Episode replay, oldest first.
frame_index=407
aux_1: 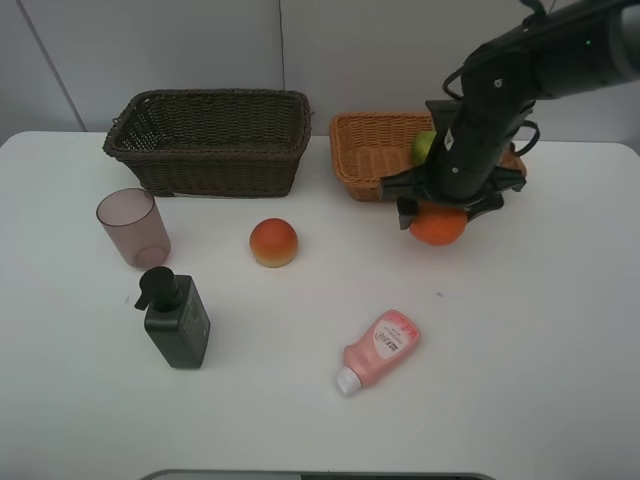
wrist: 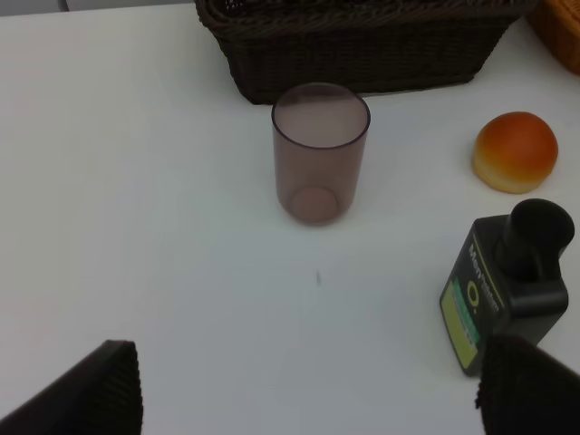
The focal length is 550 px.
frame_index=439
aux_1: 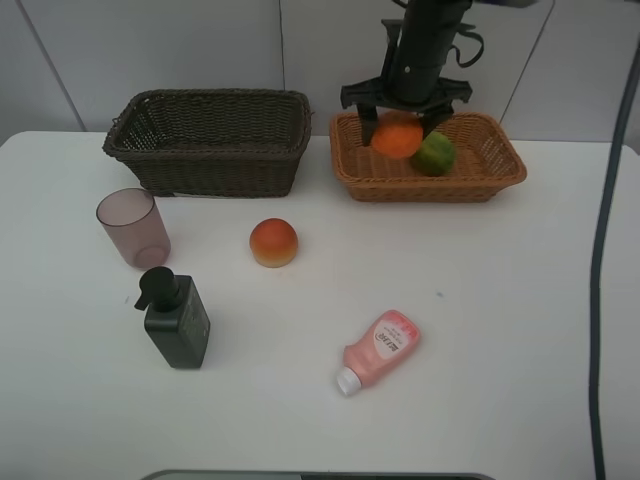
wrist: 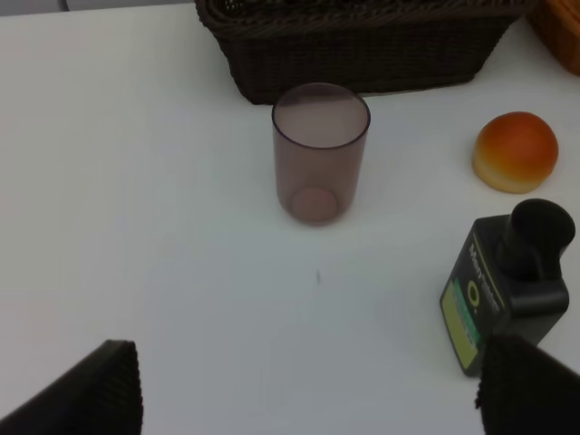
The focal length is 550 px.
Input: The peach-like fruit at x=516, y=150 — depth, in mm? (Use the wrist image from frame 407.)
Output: 429 mm
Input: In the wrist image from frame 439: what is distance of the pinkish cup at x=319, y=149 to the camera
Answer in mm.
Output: 353 mm
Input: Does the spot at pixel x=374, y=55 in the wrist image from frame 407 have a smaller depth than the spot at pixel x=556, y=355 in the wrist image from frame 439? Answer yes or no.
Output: No
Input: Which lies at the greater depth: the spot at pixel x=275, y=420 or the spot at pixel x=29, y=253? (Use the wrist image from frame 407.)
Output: The spot at pixel x=29, y=253
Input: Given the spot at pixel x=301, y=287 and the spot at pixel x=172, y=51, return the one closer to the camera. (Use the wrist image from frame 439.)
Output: The spot at pixel x=301, y=287
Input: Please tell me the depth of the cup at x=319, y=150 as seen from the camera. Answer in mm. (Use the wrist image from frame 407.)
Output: 353 mm
